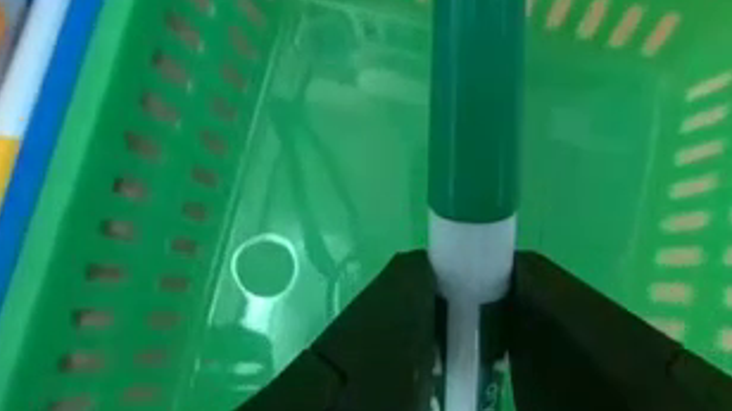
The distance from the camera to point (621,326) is 8 cm.
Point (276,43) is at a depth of 17 cm.
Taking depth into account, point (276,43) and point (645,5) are 8 cm apart.
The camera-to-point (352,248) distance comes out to 16 cm.
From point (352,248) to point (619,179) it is 6 cm.
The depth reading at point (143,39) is 12 cm.
